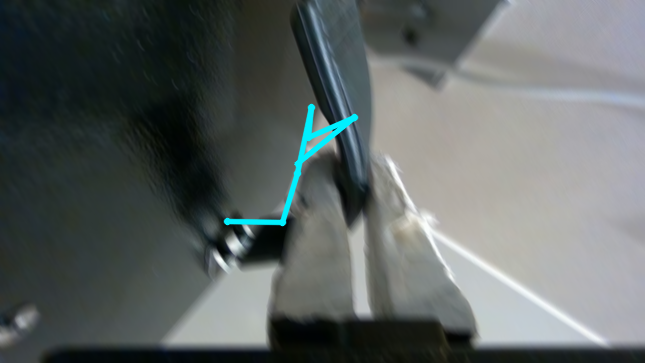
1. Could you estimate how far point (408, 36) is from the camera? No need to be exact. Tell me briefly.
About 279 millimetres.
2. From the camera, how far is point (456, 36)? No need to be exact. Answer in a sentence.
That's 254 millimetres.
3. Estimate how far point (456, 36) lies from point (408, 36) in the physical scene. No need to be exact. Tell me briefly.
Around 41 millimetres, point to point.
